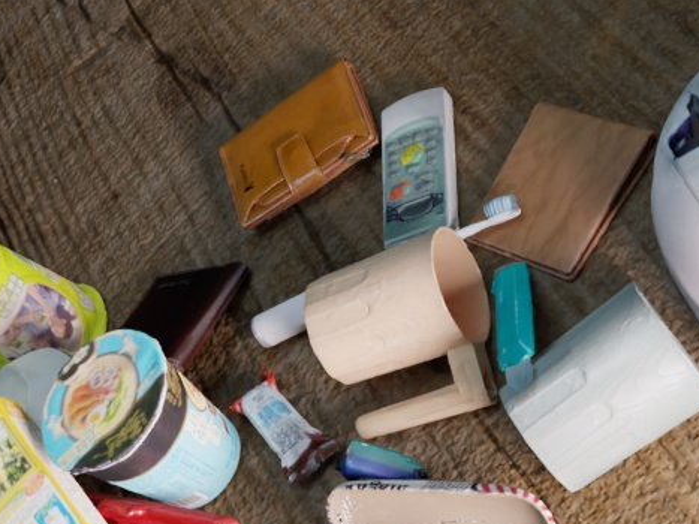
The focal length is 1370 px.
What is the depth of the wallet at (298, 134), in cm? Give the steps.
Edges: (230, 191), (367, 99)
Actual span ≈ 13.2 cm
Span in pixels = √((367 - 230)² + (191 - 99)²) = 165 px
Depth = focal length · actual span / span in pixels = 1370 · 13.2 / 165 = 109.6 cm
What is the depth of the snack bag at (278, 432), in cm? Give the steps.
Edges: (248, 391), (321, 469)
Actual span ≈ 7.8 cm
Span in pixels = √((321 - 248)² + (469 - 391)²) = 107 px
Depth = focal length · actual span / span in pixels = 1370 · 7.8 / 107 = 99.9 cm
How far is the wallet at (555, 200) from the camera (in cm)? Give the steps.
Edges: (600, 118), (521, 261)
Actual span ≈ 11.3 cm
Span in pixels = √((600 - 521)² + (261 - 118)²) = 163 px
Depth = focal length · actual span / span in pixels = 1370 · 11.3 / 163 = 95.0 cm
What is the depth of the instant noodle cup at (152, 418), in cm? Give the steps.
Edges: (72, 355), (210, 503)
Actual span ≈ 14.7 cm
Span in pixels = √((210 - 72)² + (503 - 355)²) = 202 px
Depth = focal length · actual span / span in pixels = 1370 · 14.7 / 202 = 99.7 cm
